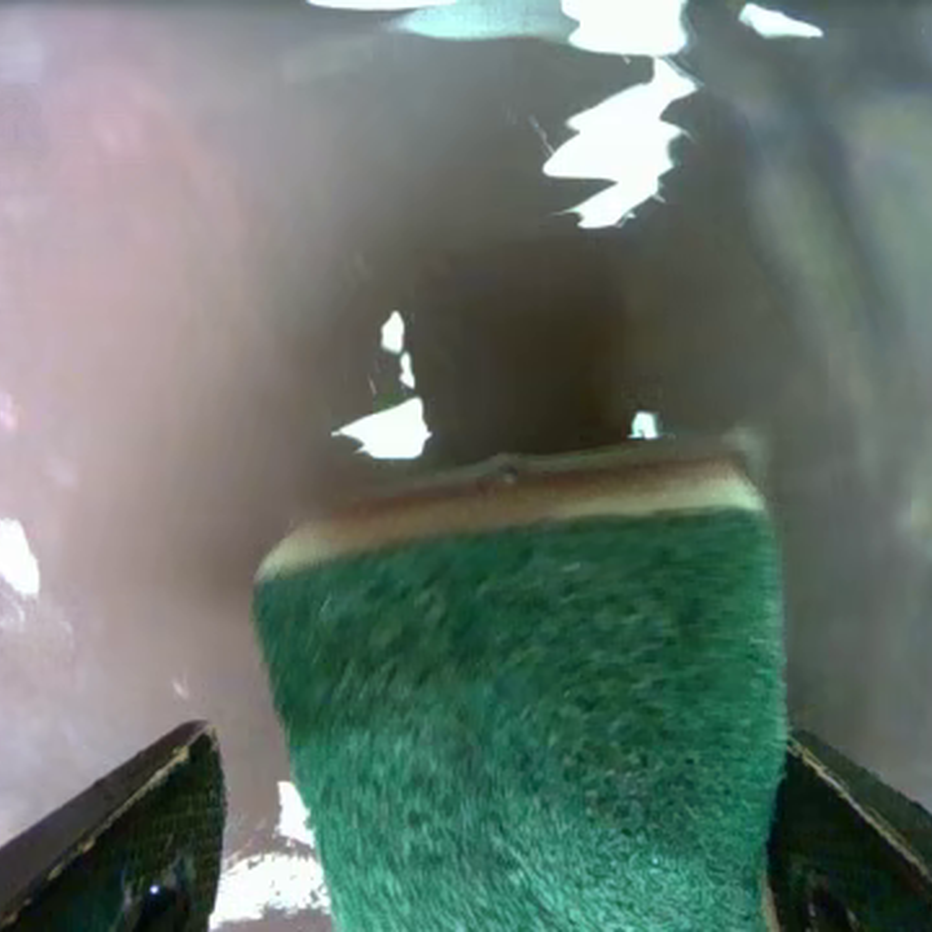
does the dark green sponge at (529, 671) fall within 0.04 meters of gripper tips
yes
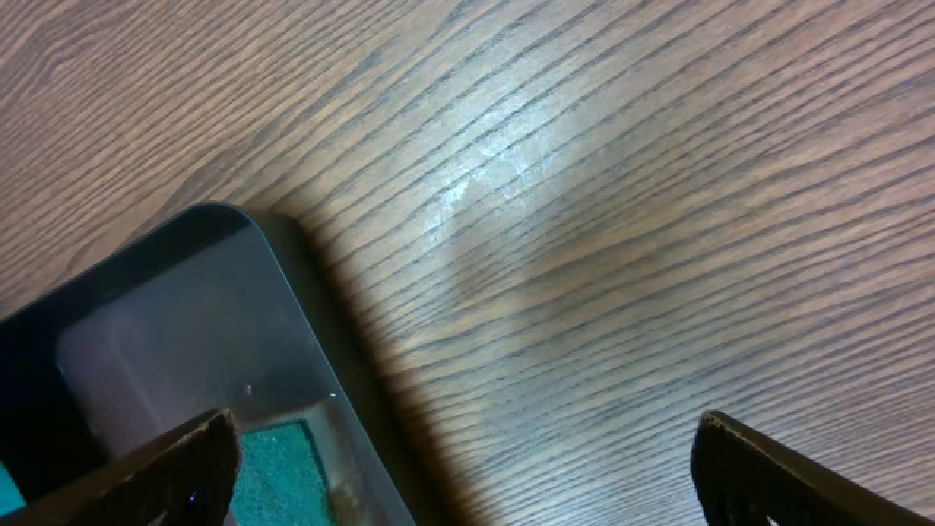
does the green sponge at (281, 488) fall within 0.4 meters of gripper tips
yes
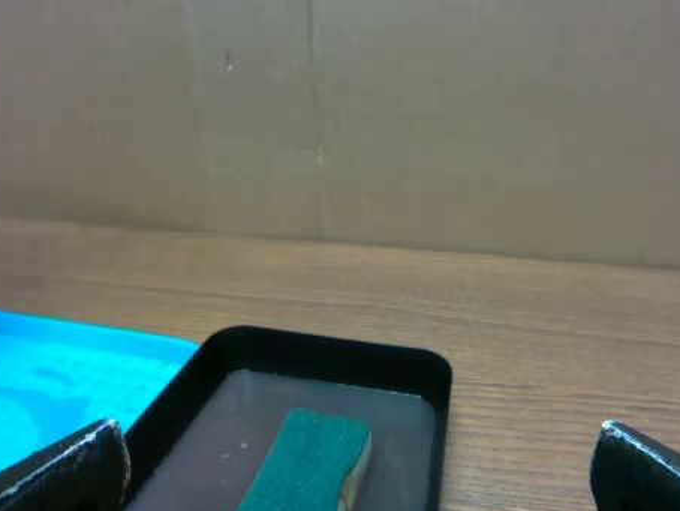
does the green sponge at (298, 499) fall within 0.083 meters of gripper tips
no
